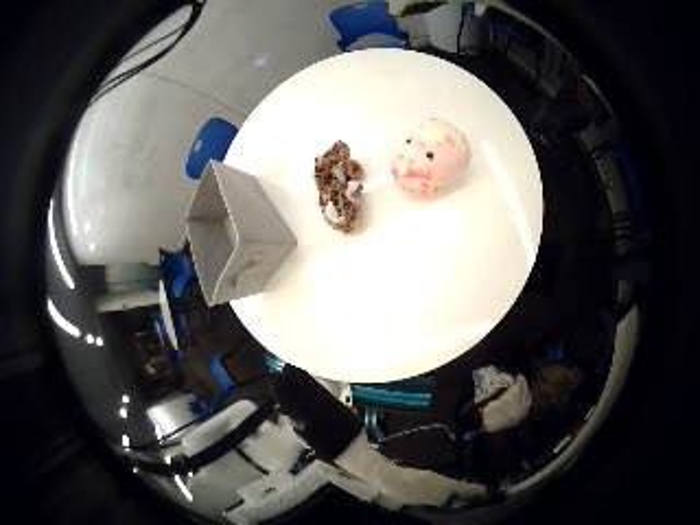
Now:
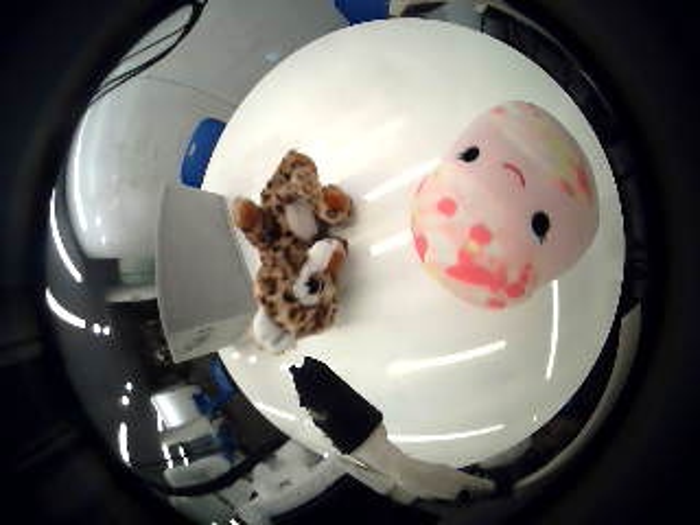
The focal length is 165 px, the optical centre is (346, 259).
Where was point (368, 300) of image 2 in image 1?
[373, 214]
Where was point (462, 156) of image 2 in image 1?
[406, 142]
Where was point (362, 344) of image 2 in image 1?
[372, 240]
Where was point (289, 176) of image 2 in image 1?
[338, 151]
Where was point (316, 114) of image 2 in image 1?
[334, 121]
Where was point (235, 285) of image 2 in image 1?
[279, 226]
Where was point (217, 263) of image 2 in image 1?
[265, 212]
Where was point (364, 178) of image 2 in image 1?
[367, 156]
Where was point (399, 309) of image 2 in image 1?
[390, 215]
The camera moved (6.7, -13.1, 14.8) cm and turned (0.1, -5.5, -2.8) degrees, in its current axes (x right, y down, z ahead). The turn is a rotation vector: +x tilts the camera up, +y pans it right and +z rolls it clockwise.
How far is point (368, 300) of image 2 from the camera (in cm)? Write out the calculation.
In image 1: (373, 214)
Lens distortion: small
With the camera's turn undone = (373, 214) rotated by (-0.1, 5.5, 2.8) degrees = (392, 215)
Parallax in y = 215 - 300 = -85 px
Pixels from centre = 215 - 259 = -44 px
Depth = (focal length · move down - pixels from centre · move ahead) / parallax = (165 · (-13.1) - (-44) · 14.8) / (-85) = (-2161.5 - (-651.2)) / (-85) = -1510.3 / (-85) = 17.8 cm
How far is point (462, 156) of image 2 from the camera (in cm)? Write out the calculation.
In image 1: (406, 142)
Lens distortion: too large to triangulate
Depth ≈ 6.5 cm
